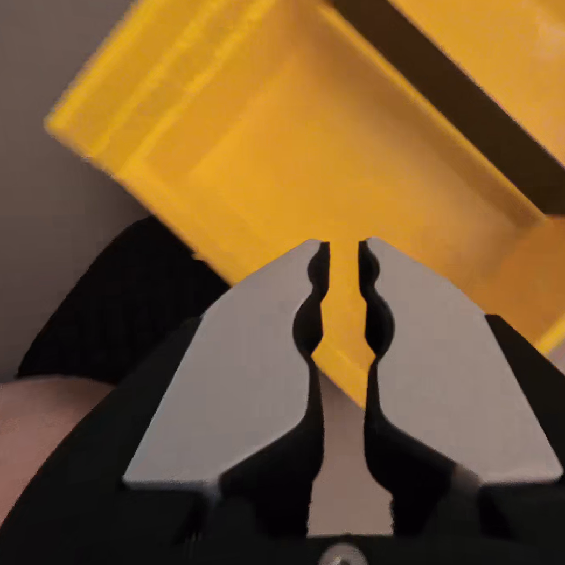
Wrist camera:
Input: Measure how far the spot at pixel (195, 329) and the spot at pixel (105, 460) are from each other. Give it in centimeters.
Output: 3.2 centimetres
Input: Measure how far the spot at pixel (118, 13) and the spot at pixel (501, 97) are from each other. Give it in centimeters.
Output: 24.7 centimetres
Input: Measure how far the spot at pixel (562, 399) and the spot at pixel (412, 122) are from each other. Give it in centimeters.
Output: 21.8 centimetres
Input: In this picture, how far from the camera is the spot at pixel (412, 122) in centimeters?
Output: 25.1 centimetres
